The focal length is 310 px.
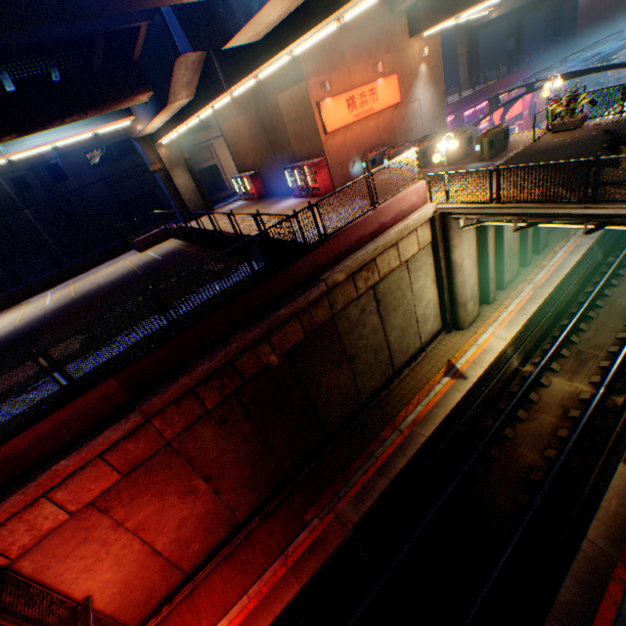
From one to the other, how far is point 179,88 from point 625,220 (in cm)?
1740

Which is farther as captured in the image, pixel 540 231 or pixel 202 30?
pixel 540 231

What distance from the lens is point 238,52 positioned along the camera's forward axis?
37.8 ft

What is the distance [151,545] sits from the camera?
28.5ft

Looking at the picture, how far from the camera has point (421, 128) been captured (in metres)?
22.5

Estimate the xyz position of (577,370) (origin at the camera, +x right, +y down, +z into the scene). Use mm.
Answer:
(10837, 2344, 12820)

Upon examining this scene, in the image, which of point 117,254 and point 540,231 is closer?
point 540,231

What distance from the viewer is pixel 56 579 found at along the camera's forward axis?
7.39m

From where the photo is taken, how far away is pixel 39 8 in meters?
6.14

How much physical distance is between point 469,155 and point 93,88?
18.5 m

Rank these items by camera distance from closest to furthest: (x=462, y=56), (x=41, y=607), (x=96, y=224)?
(x=41, y=607)
(x=96, y=224)
(x=462, y=56)

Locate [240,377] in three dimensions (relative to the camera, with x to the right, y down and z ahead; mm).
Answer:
(-2092, 1839, 8984)

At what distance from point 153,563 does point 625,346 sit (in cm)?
1842

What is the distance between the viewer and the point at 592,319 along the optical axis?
14.7 meters

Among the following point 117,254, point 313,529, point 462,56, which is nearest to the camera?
point 313,529

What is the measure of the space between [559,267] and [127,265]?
85.3ft

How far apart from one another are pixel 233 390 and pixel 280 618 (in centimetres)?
636

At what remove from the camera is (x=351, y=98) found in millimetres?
18156

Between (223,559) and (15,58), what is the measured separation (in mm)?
19031

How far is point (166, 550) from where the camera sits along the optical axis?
902 centimetres

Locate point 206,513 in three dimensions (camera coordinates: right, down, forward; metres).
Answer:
(-3.23, 6.10, 9.54)

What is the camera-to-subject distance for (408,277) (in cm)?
1262
